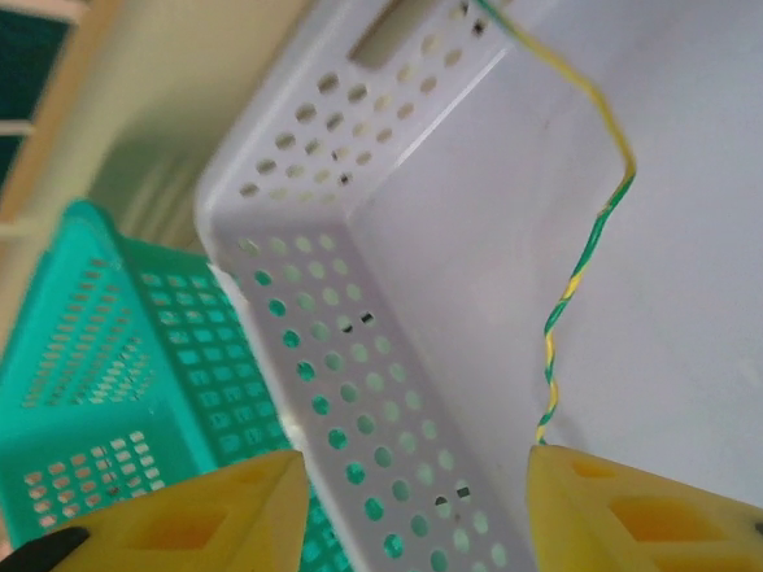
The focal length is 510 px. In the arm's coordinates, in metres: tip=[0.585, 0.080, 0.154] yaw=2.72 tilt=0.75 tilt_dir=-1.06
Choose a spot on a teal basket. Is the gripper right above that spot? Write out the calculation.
Teal basket: at (129, 391)
Spot straight below the gripper: (616, 359)
Gap right in the picture: about -0.341 m
Gap up in the picture: about -0.052 m
Picture right, in the arm's axes = (cos(yaw), sin(yaw)) = (cos(2.72), sin(2.72)) = (-0.912, 0.409)
Picture up, in the arm's axes = (-sin(yaw), cos(yaw)) = (-0.409, -0.912)
Move = gap right * picture right + gap up * picture up = -0.341 * (-0.912, 0.409) + (-0.052) * (-0.409, -0.912) = (0.332, -0.092) m
New position = tip + move = (0.585, 0.080) + (0.332, -0.092) = (0.917, -0.012) m
Length of the move = sqrt(0.332^2 + (-0.092)^2) = 0.345 m
Lined up (within 0.02 m)? 0.345 >= 0.02, so no
